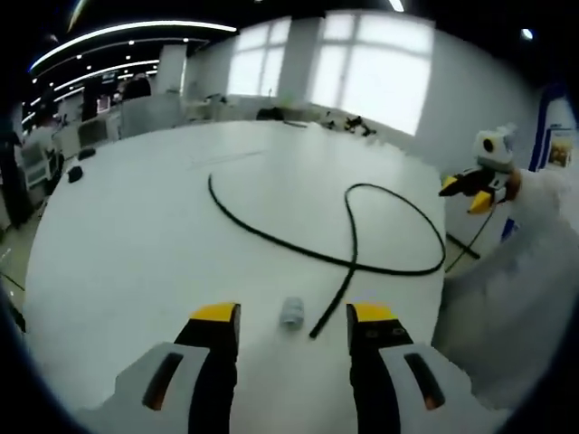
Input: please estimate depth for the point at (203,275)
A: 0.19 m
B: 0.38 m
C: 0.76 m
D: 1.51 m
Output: A
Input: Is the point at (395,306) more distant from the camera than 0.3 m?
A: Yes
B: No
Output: B
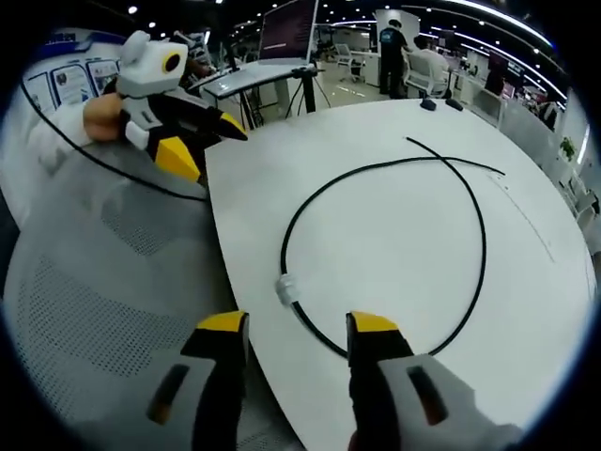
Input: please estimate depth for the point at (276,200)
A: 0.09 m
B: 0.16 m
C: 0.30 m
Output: C
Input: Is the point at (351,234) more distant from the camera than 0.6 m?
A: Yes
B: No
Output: B
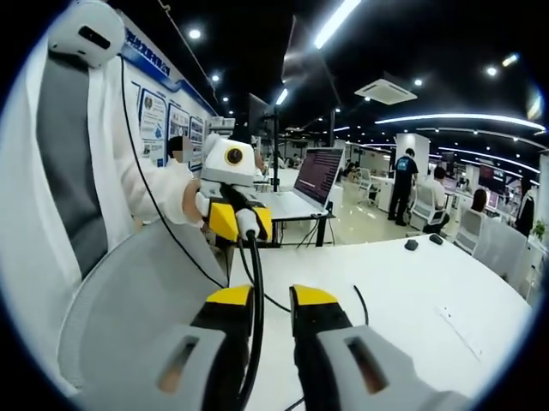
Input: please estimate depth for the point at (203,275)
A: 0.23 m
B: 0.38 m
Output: B
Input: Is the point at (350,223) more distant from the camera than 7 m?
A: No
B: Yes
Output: A
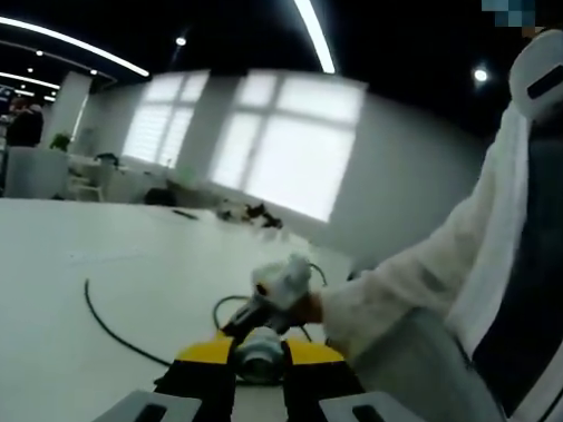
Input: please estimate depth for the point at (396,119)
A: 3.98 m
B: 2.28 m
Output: B
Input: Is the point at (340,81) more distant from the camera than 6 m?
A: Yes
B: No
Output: B
